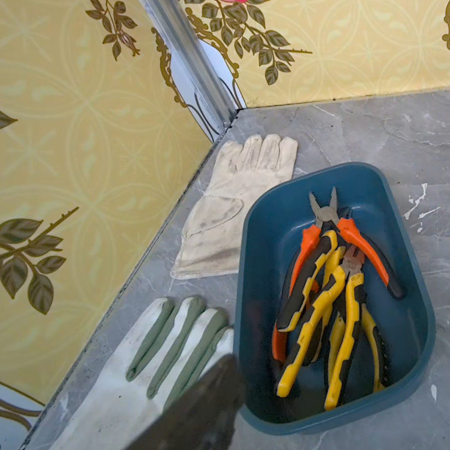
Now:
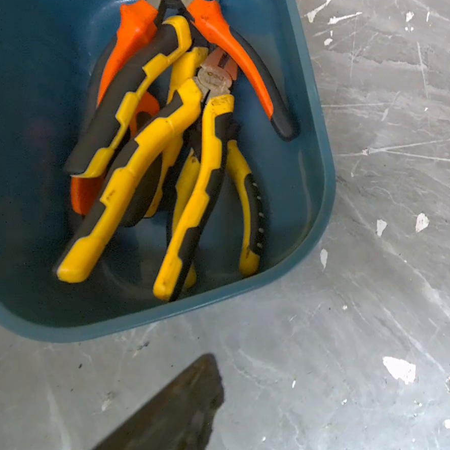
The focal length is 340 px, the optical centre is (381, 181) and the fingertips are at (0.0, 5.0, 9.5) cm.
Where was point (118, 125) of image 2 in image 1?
[303, 297]
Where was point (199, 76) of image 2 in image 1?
[343, 264]
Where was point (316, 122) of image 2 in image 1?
[420, 283]
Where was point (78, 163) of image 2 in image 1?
[284, 322]
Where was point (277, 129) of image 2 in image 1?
[392, 293]
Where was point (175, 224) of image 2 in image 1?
[333, 361]
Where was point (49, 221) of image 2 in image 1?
[260, 364]
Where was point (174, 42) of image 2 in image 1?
[329, 245]
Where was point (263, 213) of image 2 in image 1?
[386, 355]
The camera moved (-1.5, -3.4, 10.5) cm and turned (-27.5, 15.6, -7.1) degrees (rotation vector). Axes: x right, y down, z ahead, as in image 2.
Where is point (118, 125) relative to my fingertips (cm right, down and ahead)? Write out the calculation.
Match in image 1: (303, 297)
Lens distortion: small
With the camera's turn undone = (303, 297) rotated by (27.5, -15.6, 7.1) degrees = (196, 114)
Disparity in x = 196 - 118 = 78 px
Pixels from centre = 196 - 381 = -185 px
Depth = (focal length * move right - pixels from centre * move ahead) / disparity = (340 * (-1.5) - (-185) * 10.5) / 78 = (-510 - (-1942.5)) / 78 = 1432.5 / 78 = 18.4 cm
Right of the camera: about -14.3 cm
Down from the camera: about -2.8 cm
From the fingertips = (right, down, depth) - fingertips = (-14.3, -2.8, 18.4) - (0.0, 5.0, 9.5) = (-14.3, -7.8, 8.9) cm
Between the fingers? no
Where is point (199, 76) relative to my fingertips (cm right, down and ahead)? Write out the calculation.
Match in image 1: (343, 264)
Lens distortion: small
With the camera's turn undone = (343, 264) rotated by (27.5, -15.6, 7.1) degrees = (242, 85)
Disparity in x = 242 - 199 = 43 px
Pixels from centre = 242 - 381 = -139 px
Depth = (focal length * move right - pixels from centre * move ahead) / disparity = (340 * (-1.5) - (-139) * 10.5) / 43 = (-510 - (-1459.5)) / 43 = 949.5 / 43 = 22.1 cm
Right of the camera: about -11.9 cm
Down from the camera: about -6.4 cm
From the fingertips = (right, down, depth) - fingertips = (-11.9, -6.4, 22.1) - (0.0, 5.0, 9.5) = (-11.9, -11.4, 12.6) cm
Between the fingers? no
